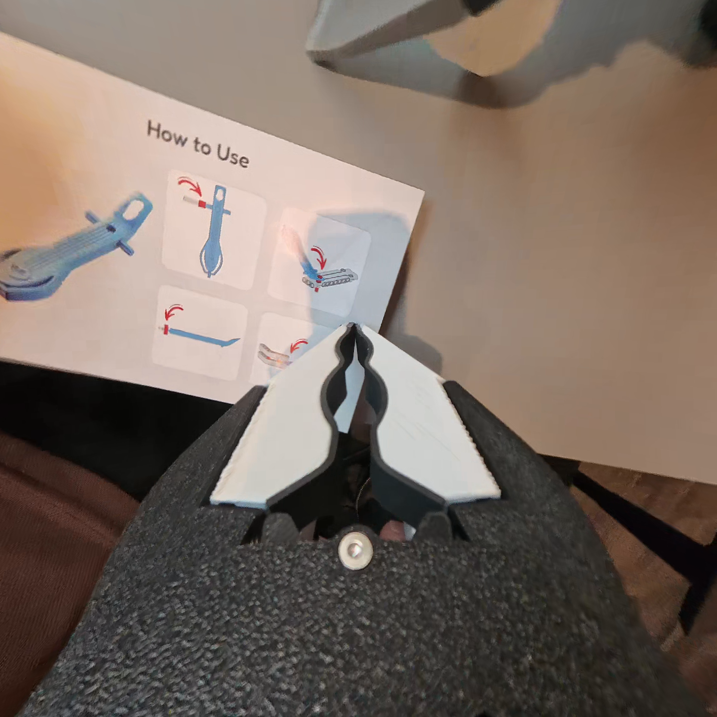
Check whether the distance from the camera to pixel <453, 170> exceeds 9 cm. Answer in JSON.

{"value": true}

If you stretched a string from pixel <230, 68> straight to pixel <535, 74>, how long would it be (centimeters)? Roughly is fine. Answer in JSON.

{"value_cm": 13}

Compared with pixel <230, 68>, is pixel <655, 234> closer to the camera? Answer in JSON.

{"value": false}

Length of the straight line joining pixel <655, 234> and pixel <540, 361> (centimeters)? Roughly is fine. Answer in JSON.

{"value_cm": 8}

I need to know which is nearer the camera, pixel <490, 61> or pixel <127, 289>. Answer in JSON.

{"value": "pixel <490, 61>"}

Is pixel <535, 74> out past 8 cm from the camera? Answer in JSON.

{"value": true}

Kindly provide the distance between pixel <490, 61> and pixel <453, 170>. (in centimeters) Roughly is fine. Answer in JSON.

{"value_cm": 4}

